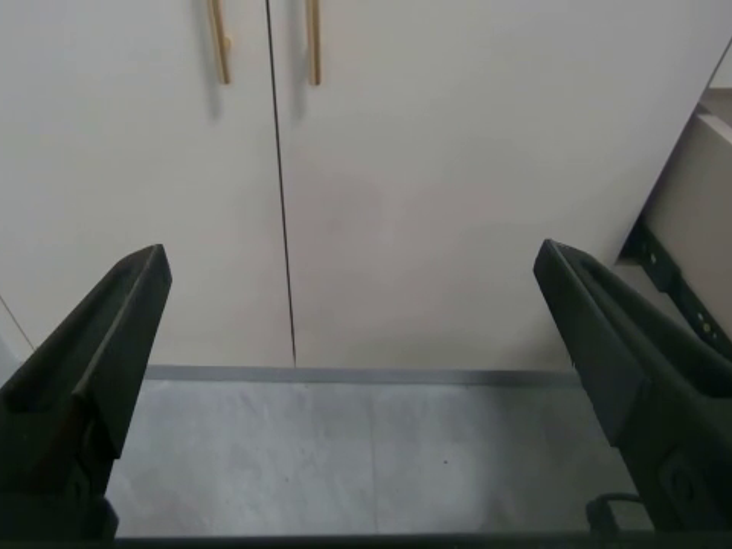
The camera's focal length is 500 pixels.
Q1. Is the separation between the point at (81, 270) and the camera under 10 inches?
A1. no

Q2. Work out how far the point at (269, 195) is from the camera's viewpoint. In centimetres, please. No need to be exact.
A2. It's roughly 55 centimetres from the lens.

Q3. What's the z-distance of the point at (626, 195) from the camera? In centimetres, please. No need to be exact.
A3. Somewhere near 57 centimetres.

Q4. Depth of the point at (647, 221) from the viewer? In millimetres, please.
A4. Approximately 614 millimetres.

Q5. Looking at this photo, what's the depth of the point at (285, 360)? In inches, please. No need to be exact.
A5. The point at (285, 360) sits about 30 inches away.

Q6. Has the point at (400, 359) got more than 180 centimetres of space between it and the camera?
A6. no

